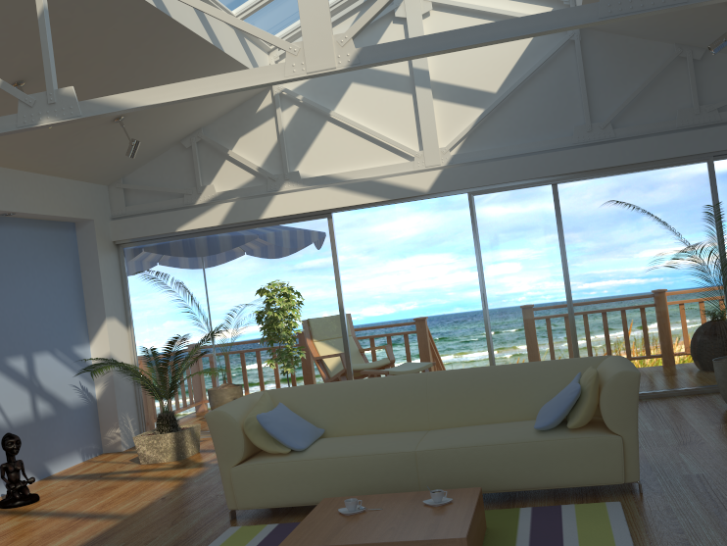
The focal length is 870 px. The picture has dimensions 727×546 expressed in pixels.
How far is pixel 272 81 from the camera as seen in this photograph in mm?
3981

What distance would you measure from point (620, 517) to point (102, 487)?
3.98 meters

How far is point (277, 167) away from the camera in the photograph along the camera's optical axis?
26.8 ft

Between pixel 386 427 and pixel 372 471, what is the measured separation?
0.65 metres

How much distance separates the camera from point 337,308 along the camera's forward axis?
810 centimetres

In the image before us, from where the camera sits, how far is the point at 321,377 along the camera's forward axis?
26.7ft

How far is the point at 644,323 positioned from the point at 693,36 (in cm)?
239

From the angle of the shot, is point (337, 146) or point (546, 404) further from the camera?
point (337, 146)

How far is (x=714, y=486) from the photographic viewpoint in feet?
14.8

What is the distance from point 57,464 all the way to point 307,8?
5050 millimetres

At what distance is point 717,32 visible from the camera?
6844 mm

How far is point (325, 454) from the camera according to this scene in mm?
4874

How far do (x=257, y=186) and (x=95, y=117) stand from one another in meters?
3.98

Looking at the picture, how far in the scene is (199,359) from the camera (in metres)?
8.39

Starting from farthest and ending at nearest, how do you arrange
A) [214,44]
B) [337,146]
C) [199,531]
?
[337,146]
[214,44]
[199,531]

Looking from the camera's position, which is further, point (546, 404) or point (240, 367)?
point (240, 367)

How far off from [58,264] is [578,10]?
5.60 metres

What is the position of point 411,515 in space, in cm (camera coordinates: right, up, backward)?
(21, -108, -388)

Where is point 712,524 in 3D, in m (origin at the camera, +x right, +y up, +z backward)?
(1.56, -1.12, -3.91)

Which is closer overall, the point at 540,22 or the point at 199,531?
the point at 540,22

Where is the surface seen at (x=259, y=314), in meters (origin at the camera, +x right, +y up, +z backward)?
(-0.94, -0.37, -7.76)

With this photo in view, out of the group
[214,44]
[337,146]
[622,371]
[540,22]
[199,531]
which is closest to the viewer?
[540,22]

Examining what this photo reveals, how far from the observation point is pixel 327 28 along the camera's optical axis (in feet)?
12.9
